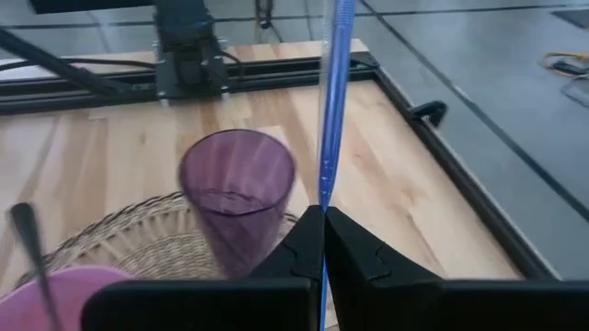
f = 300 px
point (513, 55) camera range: 265.4 centimeters
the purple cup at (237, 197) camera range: 29.2 centimeters
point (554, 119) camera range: 206.9 centimeters
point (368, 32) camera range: 274.7 centimeters
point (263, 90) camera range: 56.7 centimeters
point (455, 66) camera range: 244.8 centimeters
